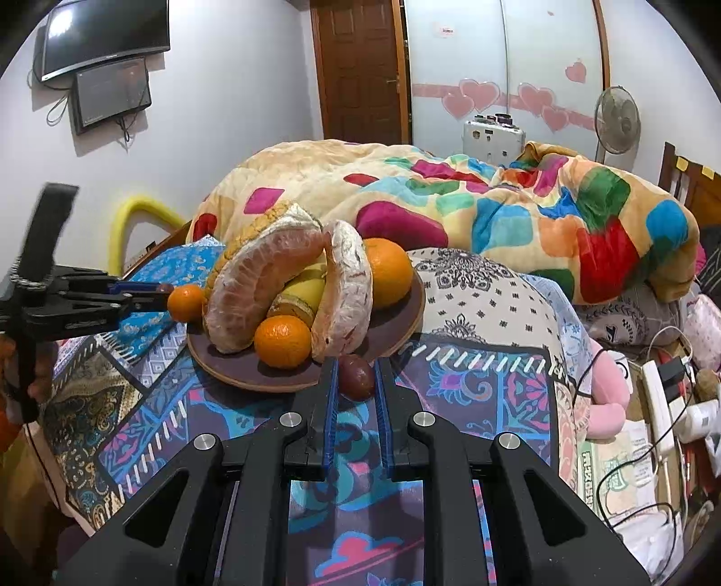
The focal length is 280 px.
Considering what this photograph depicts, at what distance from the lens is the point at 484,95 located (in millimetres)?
1339

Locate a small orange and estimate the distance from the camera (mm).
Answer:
(185, 300), 182 mm

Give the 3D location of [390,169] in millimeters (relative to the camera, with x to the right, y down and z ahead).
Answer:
(106, -358, 710)

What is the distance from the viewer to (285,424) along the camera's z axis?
2.98 inches

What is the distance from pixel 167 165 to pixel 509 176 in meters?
1.548

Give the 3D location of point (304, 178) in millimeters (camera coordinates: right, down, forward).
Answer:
(-116, -290, 624)

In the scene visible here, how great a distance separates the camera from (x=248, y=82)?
142.6cm

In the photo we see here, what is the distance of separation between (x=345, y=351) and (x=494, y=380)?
9.8cm

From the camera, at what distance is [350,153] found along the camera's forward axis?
83.2 cm

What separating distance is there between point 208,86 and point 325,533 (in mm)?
1928

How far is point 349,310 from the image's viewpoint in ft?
0.508

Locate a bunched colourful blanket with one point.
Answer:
(495, 203)

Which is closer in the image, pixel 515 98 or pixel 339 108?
pixel 515 98

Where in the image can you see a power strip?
[658,400]

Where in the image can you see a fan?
(618, 115)

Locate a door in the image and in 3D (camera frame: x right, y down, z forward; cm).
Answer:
[360,67], at (7.5, -210.8, 189.6)

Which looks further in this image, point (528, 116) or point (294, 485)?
point (528, 116)

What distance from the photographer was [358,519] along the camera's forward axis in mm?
103

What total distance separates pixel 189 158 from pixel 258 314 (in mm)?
1539

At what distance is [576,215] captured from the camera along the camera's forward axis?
16.27 inches

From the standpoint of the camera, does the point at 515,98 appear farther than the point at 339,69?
No

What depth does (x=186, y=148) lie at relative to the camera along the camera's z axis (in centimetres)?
116.7
